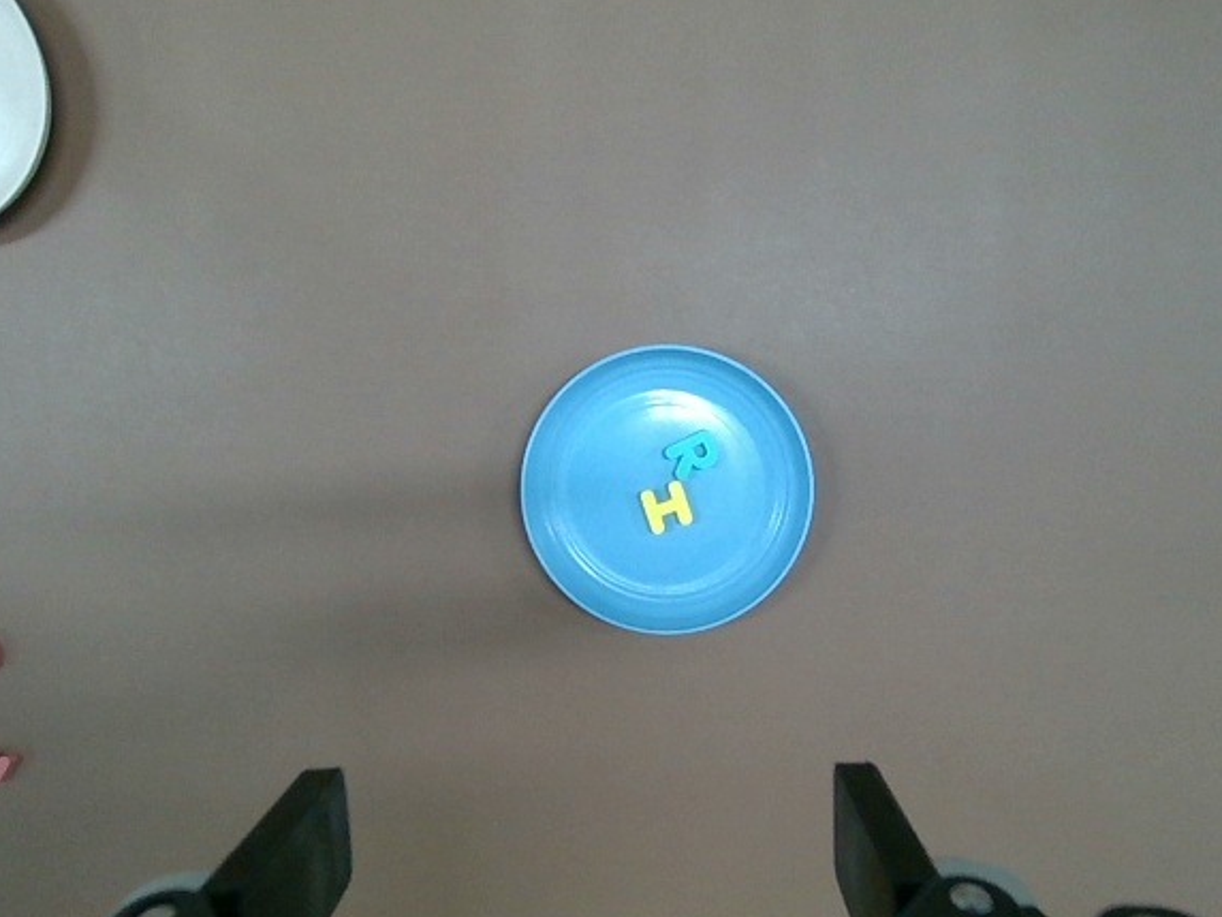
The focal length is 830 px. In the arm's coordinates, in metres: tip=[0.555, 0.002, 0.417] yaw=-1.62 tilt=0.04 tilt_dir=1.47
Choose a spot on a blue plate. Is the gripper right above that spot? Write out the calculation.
Blue plate: pixel (669, 471)
Where the gripper would land: (650, 494)
Gap right in the picture ≈ 0.013 m
Gap up in the picture ≈ 0.016 m
Picture right, in the arm's axes = (cos(yaw), sin(yaw)) = (cos(-1.62), sin(-1.62)) = (-0.049, -0.999)
Picture up, in the arm's axes = (-sin(yaw), cos(yaw)) = (0.999, -0.049)
Move = gap right × picture right + gap up × picture up = 0.013 × (-0.049, -0.999) + 0.016 × (0.999, -0.049) = (0.015, -0.014) m
Goal = tip + move = (0.555, 0.002) + (0.015, -0.014) = (0.570, -0.012) m
Distance to move = √(0.015² + (-0.014)²) = 0.021 m
Lined up (within 0.02 m)? 0.021 ≥ 0.02, so no
